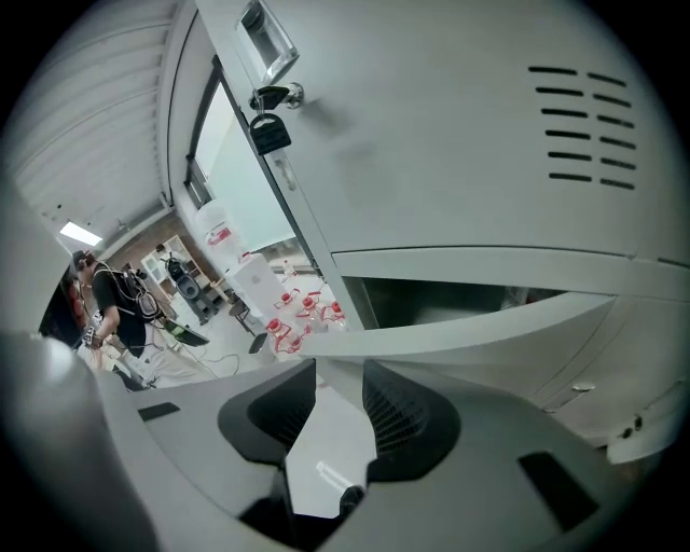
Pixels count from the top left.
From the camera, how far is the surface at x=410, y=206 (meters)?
approximately 0.100 m
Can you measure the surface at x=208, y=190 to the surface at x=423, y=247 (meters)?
approximately 3.187 m
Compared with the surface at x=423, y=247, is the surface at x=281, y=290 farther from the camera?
yes
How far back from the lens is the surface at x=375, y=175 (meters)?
approximately 0.097 m
